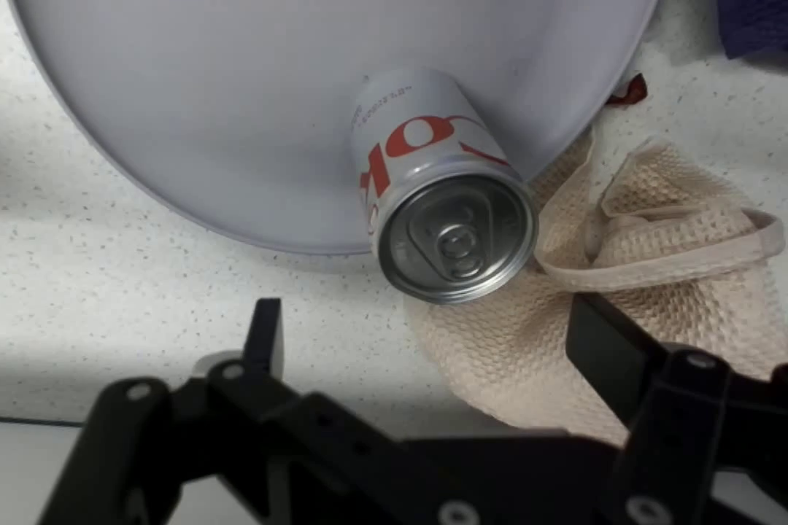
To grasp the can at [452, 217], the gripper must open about five centimetres.
